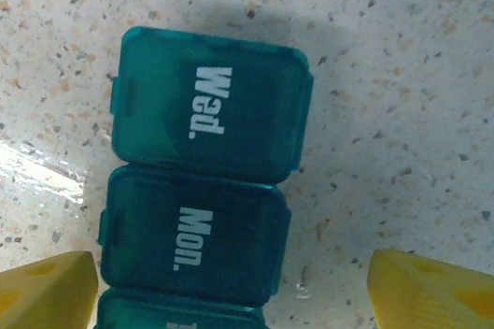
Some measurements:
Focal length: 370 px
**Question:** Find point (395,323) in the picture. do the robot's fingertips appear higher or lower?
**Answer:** Higher

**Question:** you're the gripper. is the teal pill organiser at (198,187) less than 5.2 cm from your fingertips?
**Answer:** Yes

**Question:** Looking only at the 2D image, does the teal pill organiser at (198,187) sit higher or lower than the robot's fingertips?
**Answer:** Higher

